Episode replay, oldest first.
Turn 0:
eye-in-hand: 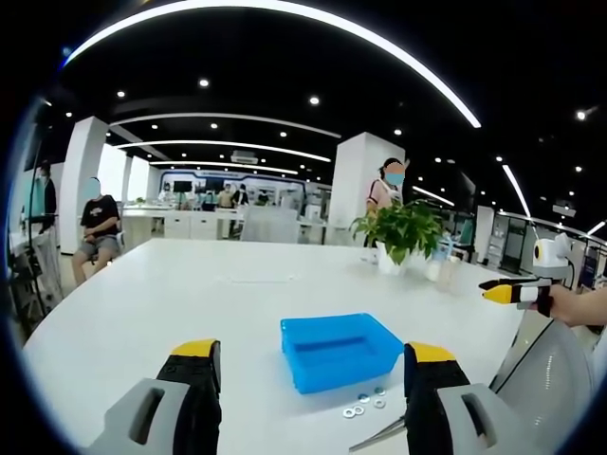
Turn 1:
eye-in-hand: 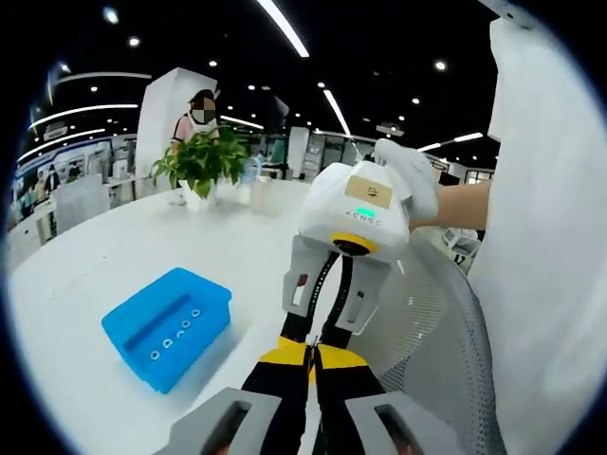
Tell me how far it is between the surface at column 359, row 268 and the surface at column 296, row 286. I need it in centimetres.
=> 5.3 cm
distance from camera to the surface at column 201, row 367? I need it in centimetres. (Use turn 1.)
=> 18.2 cm
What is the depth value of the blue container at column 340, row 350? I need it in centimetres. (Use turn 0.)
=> 31.3 cm
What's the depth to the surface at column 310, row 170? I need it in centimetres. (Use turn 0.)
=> 502.7 cm
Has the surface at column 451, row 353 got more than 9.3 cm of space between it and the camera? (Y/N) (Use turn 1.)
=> Y
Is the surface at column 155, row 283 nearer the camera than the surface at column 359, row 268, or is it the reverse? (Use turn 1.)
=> the surface at column 359, row 268
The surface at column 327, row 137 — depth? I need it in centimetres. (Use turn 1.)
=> 503.4 cm
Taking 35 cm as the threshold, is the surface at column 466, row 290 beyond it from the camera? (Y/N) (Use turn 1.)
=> N
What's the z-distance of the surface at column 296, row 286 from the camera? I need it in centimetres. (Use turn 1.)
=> 15.9 cm
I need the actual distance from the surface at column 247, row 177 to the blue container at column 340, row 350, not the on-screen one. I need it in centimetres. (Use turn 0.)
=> 522.3 cm
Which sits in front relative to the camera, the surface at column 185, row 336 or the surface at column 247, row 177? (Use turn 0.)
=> the surface at column 185, row 336
